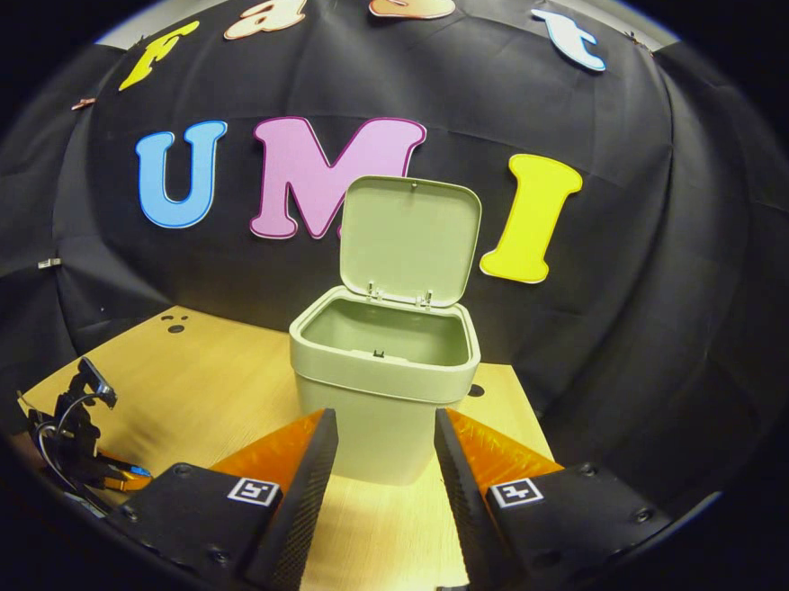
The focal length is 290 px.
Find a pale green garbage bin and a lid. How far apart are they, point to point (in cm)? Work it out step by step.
Pale green garbage bin: at (384, 342), depth ≈ 48.1 cm
Lid: at (408, 216), depth ≈ 37.7 cm
Offset in the image plane ≈ 21.5 cm
Depth offset = 48.1 − 37.7 = 10.4 cm
Straight-line distance = √(offset in the image plane² + depth offset²) = √(21.5² + 10.4²) = 23.9 cm
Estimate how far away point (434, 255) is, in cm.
39.4
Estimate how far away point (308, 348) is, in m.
0.262
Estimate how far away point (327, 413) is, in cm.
13.3
